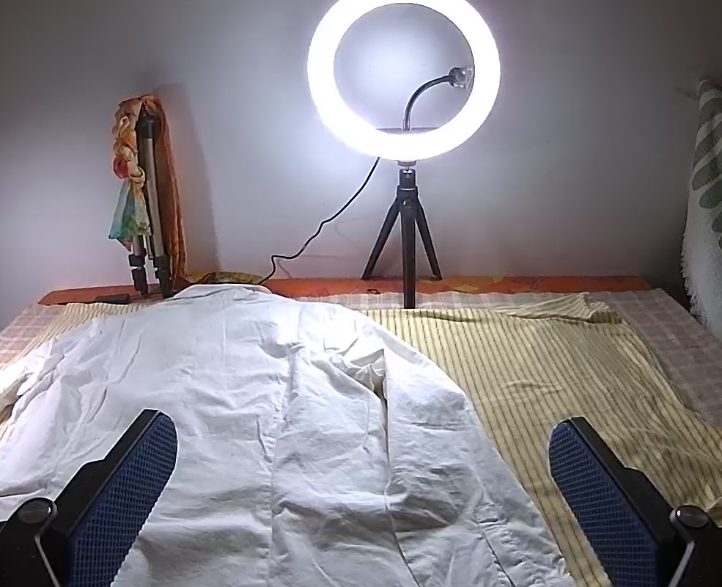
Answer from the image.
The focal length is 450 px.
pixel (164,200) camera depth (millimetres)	663
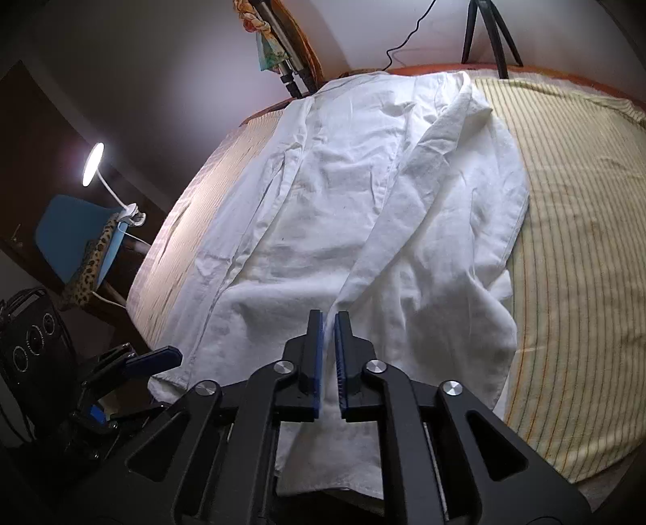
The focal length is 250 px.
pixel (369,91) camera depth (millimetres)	339
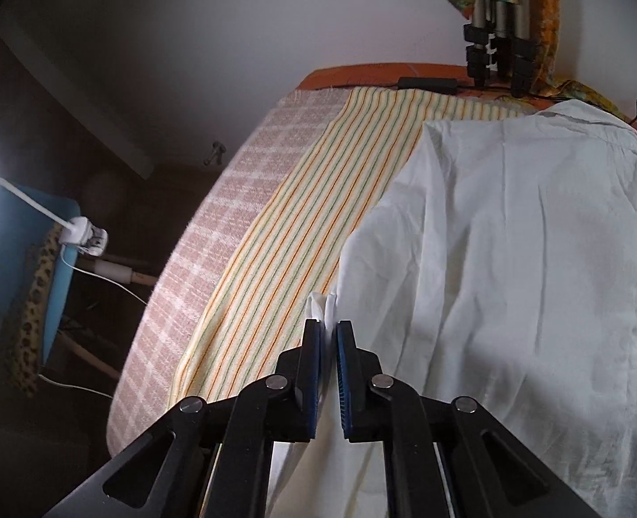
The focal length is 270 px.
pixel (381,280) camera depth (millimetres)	152
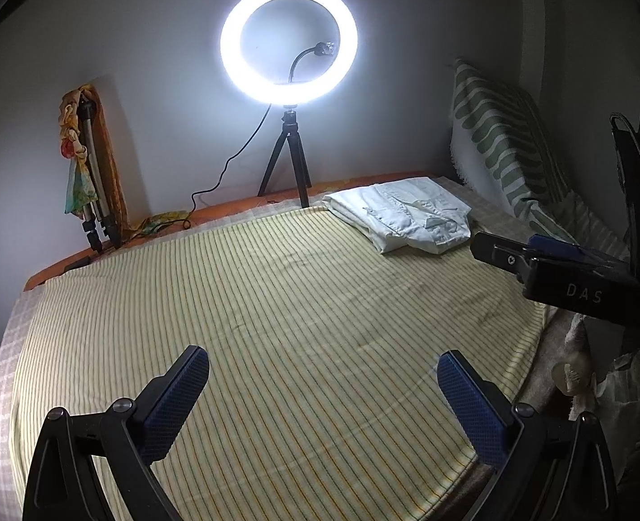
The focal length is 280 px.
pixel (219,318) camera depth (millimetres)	314
